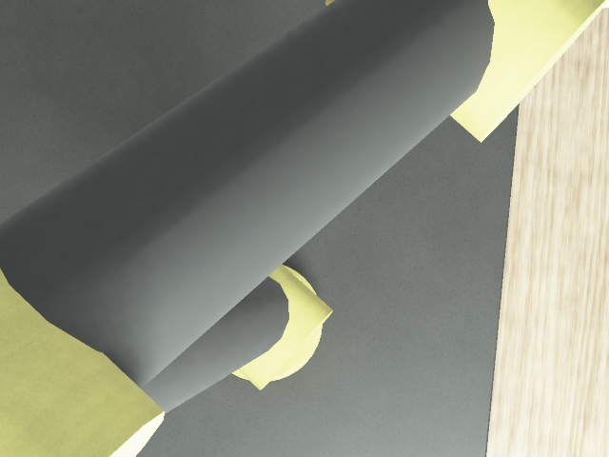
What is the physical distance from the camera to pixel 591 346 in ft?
5.921

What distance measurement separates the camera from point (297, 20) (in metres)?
1.150

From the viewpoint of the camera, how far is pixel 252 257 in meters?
0.366

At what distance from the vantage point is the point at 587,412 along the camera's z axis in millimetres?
1790

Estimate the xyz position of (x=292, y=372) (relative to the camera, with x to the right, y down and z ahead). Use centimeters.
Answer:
(-1.2, 14.1, 106.9)

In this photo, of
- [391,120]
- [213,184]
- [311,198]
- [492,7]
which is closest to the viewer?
[213,184]

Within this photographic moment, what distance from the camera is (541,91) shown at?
186.4cm

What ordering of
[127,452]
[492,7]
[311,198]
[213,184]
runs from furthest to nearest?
[492,7] > [311,198] > [213,184] > [127,452]

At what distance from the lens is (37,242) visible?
32.3 cm

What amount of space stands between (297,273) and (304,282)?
1.1 cm

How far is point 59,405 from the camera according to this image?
0.285 metres

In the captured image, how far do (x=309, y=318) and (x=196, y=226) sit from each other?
544 mm

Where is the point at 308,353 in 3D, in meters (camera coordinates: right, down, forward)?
(0.004, 0.122, 1.068)

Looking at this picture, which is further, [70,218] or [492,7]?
[492,7]

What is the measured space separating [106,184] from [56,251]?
1.34 inches

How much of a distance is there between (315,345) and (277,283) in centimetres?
20.3

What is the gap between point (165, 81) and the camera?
1.142 metres

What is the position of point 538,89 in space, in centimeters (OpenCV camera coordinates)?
(39.8, -23.6, 186.4)

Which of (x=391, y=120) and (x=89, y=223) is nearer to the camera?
(x=89, y=223)

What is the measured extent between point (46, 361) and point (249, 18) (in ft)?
2.936

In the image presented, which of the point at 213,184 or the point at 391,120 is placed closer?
the point at 213,184

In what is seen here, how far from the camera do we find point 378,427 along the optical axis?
3.582ft

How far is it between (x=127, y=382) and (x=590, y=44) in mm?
1691
